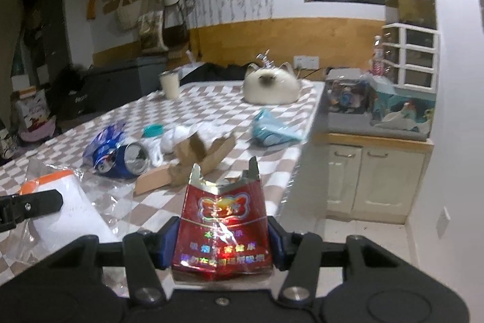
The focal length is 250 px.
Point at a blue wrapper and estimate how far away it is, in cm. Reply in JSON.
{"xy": [269, 127], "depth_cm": 42.6}
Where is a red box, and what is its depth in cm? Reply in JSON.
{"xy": [223, 229], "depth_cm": 12.2}
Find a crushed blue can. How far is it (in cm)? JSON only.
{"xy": [118, 163], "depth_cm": 38.0}
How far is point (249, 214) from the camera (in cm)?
12.4
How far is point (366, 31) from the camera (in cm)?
126.9
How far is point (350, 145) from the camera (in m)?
1.073
